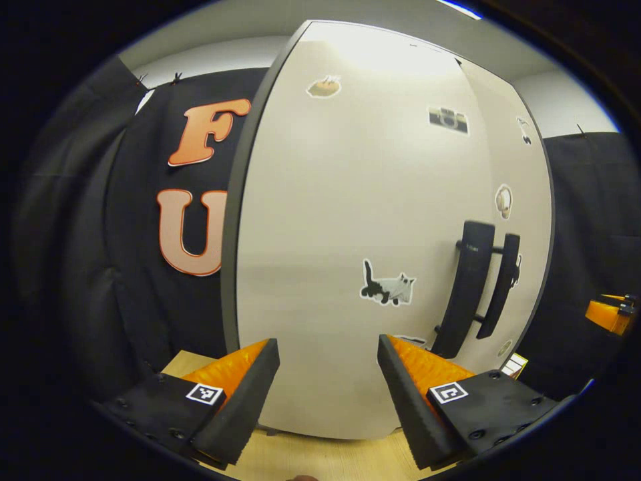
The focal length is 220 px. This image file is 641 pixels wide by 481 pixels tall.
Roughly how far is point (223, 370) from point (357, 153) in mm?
248

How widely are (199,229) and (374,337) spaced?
2.029 ft

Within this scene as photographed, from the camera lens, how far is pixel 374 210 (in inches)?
8.77

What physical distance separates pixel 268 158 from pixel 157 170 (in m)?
0.676

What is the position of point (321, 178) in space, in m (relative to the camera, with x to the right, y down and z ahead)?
(0.001, -0.075, 0.219)

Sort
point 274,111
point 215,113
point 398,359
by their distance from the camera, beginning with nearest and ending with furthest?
point 398,359
point 274,111
point 215,113

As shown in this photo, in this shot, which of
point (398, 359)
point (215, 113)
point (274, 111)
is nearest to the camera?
point (398, 359)

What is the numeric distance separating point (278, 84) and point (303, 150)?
0.413 feet

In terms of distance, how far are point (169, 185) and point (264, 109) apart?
1.944 ft

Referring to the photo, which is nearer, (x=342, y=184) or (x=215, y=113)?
(x=342, y=184)

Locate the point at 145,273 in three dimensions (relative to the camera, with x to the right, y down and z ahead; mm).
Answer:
(-654, 136, 592)

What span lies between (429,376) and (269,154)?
0.838 feet

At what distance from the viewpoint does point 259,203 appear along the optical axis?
218 millimetres

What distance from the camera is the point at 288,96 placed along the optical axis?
0.207 meters

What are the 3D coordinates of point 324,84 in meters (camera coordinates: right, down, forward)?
(0.004, -0.231, 0.208)

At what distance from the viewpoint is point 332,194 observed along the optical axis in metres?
0.221

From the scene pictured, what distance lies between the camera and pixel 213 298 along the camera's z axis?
635mm

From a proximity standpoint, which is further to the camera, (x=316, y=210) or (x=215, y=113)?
(x=215, y=113)

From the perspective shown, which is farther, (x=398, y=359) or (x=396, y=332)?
(x=396, y=332)

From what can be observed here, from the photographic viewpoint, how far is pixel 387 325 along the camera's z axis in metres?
0.235

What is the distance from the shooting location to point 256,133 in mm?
210

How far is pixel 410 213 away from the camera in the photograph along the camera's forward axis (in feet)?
0.732

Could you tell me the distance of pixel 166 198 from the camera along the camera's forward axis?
1.916ft
